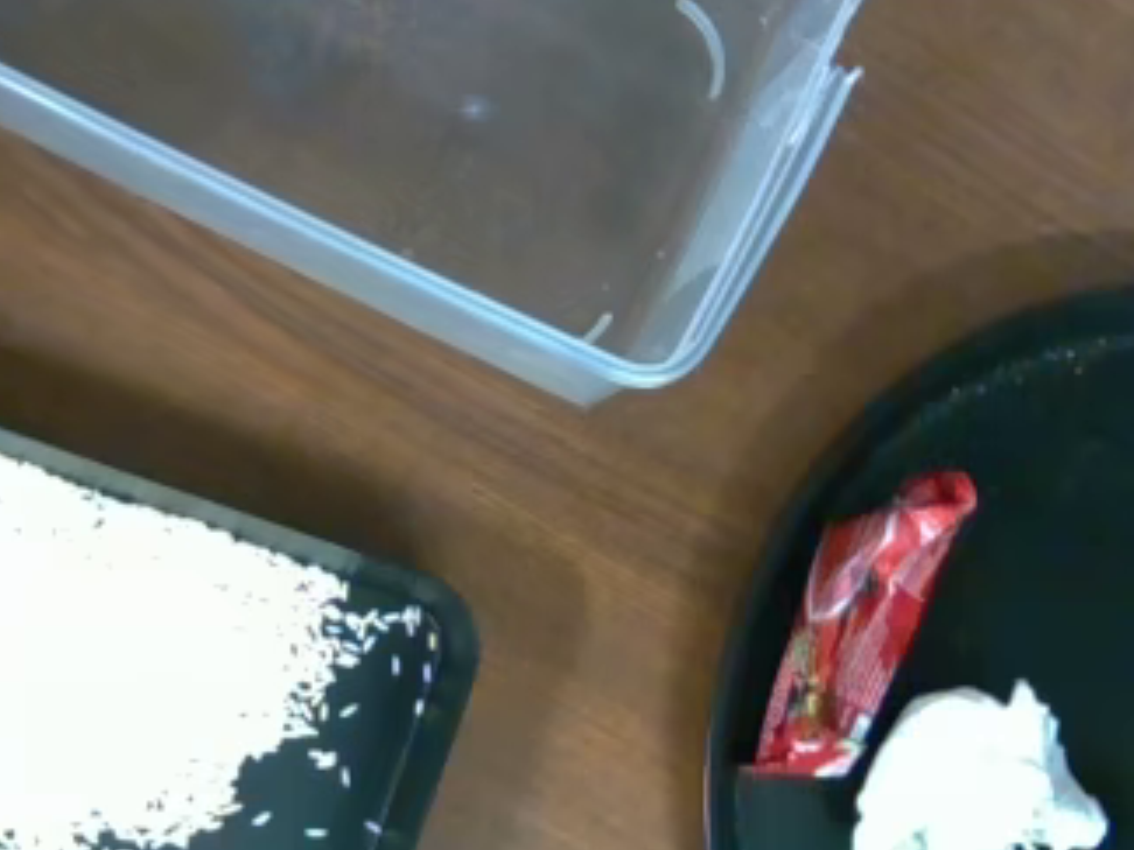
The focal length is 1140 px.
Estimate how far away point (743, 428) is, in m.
0.409
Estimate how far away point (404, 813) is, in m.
0.379
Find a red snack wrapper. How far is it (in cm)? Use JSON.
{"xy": [880, 554], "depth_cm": 36.9}
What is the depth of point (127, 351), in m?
0.391
